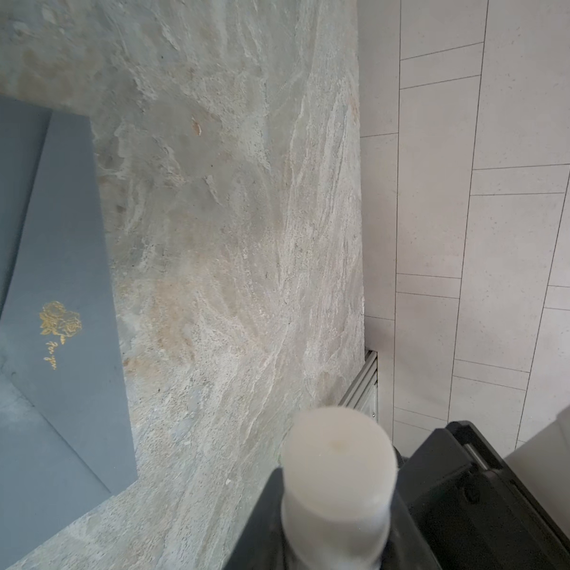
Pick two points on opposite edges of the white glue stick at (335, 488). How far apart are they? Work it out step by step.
True size ~ 2.1 cm
Edge pixels: (283, 488), (395, 488)
Size in pixels = 395 - 283 = 112 px
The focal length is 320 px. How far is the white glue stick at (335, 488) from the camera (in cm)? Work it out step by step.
Depth = focal length * true size / size in pixels = 320 * 2.1 / 112 = 6.0 cm
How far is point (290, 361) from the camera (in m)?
0.403
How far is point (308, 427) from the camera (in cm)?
6.7
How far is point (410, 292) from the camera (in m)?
0.645
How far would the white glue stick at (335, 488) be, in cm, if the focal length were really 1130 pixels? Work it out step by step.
Depth = focal length * true size / size in pixels = 1130 * 2.1 / 112 = 21.2 cm
